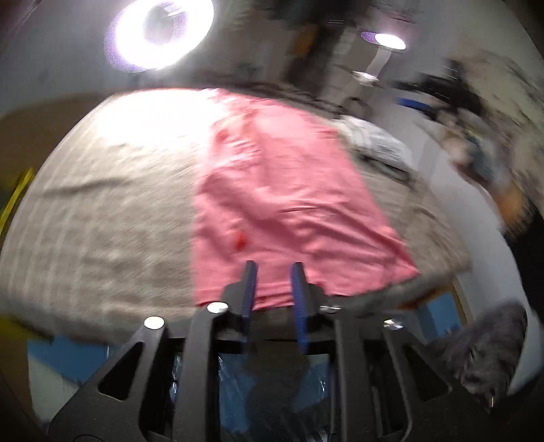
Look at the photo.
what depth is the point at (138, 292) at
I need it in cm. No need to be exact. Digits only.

17

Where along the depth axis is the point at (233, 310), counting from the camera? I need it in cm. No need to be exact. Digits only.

8

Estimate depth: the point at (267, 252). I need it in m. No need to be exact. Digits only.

0.24

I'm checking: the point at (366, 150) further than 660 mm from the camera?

No

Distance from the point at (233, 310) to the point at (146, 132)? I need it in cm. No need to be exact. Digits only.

41

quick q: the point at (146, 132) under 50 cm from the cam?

Yes

